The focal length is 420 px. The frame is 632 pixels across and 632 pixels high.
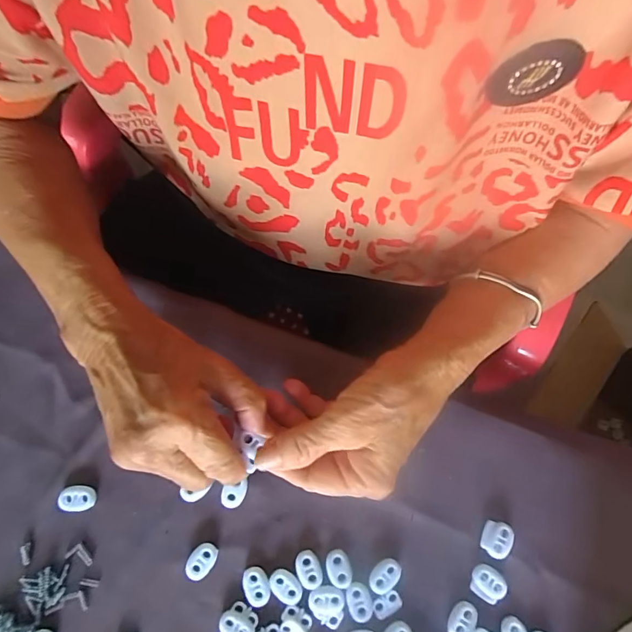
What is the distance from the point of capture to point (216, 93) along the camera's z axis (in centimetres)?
22.2

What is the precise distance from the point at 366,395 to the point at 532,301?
0.12m

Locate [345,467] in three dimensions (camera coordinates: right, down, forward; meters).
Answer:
(0.017, 0.086, 0.238)

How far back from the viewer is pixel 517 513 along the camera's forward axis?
11.16 inches

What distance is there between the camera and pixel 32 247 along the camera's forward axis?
24.4 centimetres

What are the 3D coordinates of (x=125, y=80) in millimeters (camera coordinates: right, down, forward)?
(-113, -139, 256)

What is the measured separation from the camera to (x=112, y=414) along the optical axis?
0.712 ft

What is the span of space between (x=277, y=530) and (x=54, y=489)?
15.0 centimetres

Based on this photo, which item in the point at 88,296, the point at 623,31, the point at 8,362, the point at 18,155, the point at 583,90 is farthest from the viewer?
the point at 8,362

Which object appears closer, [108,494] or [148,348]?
[148,348]

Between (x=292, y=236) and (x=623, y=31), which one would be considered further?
(x=292, y=236)

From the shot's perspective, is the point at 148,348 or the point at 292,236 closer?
the point at 148,348

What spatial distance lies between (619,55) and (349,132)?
0.12 metres

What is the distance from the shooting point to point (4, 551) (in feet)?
0.84

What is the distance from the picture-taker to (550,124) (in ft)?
0.72

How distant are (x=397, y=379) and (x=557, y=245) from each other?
0.14 meters

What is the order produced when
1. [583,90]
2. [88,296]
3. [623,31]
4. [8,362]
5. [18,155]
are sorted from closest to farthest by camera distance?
[623,31], [583,90], [88,296], [18,155], [8,362]

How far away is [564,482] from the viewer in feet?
0.95

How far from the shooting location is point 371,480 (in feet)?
0.76

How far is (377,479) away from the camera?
23.1cm

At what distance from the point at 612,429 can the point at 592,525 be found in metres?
0.63

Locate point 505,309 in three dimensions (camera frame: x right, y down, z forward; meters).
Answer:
(0.112, -0.003, 0.255)

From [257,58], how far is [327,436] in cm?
18.7
